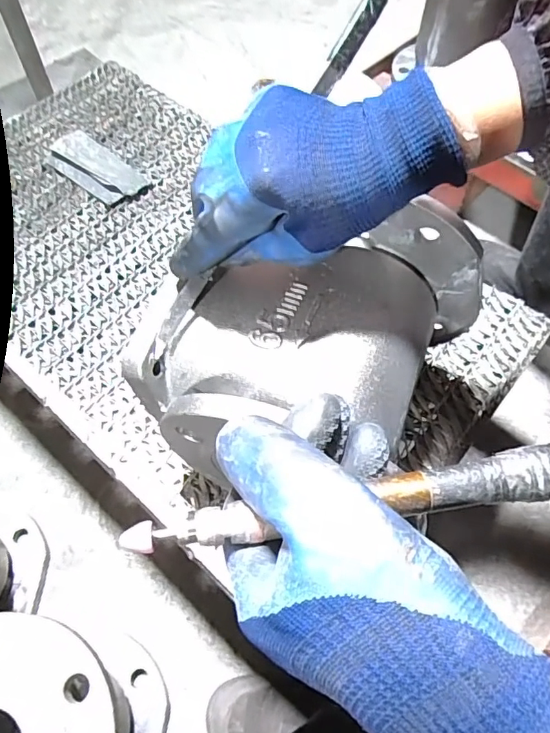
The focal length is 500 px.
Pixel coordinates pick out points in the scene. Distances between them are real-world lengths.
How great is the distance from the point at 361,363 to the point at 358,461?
0.094 meters

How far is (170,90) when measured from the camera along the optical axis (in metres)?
1.094

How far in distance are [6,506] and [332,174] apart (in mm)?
552

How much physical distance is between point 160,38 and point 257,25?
0.220 m

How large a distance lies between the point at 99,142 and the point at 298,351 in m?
0.490

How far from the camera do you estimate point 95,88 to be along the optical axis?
0.679 metres

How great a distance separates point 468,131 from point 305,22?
3.695 feet

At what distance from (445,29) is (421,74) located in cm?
63.3

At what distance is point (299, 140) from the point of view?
0.806 ft

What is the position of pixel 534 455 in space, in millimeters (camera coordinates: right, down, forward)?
(102, 35, 195)

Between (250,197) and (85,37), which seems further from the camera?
(85,37)

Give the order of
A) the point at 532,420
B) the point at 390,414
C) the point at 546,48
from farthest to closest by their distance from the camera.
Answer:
the point at 532,420
the point at 390,414
the point at 546,48

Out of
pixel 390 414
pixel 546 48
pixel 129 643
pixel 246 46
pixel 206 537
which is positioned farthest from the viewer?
pixel 246 46

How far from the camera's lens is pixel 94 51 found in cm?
107.4

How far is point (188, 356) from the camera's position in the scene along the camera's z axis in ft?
1.068

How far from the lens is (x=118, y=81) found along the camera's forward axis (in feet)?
2.236

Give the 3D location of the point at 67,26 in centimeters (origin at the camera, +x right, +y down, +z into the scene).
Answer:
(-46.7, -76.6, 111.4)

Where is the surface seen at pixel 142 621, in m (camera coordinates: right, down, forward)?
(-0.143, 0.277, 0.538)

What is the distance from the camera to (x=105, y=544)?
58.1 cm

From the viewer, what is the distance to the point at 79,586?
55.5cm

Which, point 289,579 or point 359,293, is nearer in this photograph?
point 289,579

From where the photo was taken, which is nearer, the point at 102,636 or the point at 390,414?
the point at 390,414

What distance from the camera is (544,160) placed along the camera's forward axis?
0.858 feet
